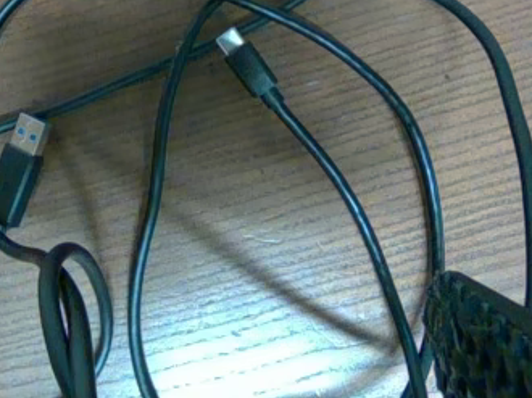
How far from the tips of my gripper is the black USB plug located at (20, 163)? 10.5 cm
